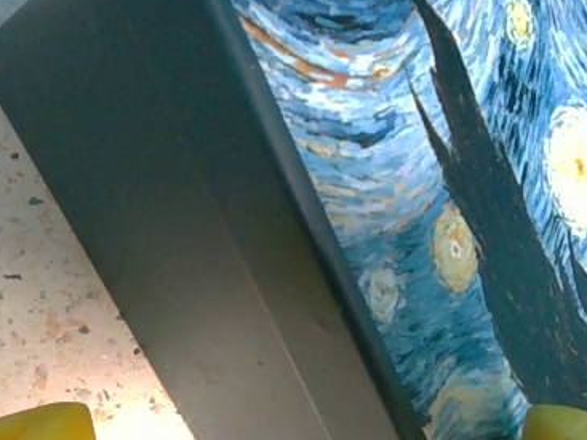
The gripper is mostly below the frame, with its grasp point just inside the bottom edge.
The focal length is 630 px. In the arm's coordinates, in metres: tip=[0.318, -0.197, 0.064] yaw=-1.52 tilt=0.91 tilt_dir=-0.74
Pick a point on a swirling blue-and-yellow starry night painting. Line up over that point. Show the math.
Swirling blue-and-yellow starry night painting: at (536, 68)
Spot straight below the gripper: (304, 437)
Offset right in the image: about 0.030 m
Offset up in the image: about 0.059 m
Image right, in the arm's axes = (cos(yaw), sin(yaw)) = (cos(-1.52), sin(-1.52)) = (0.051, -0.999)
Image up, in the arm's axes = (-sin(yaw), cos(yaw)) = (0.999, 0.051)
Move = offset right * image right + offset up * image up = 0.030 * (0.051, -0.999) + 0.059 * (0.999, 0.051) = (0.060, -0.027) m
Target = tip + move = (0.318, -0.197) + (0.060, -0.027) = (0.378, -0.224) m
Distance to move = sqrt(0.060^2 + (-0.027)^2) = 0.066 m
Lined up before moving (within 0.02 m)? 0.066 >= 0.02, so no
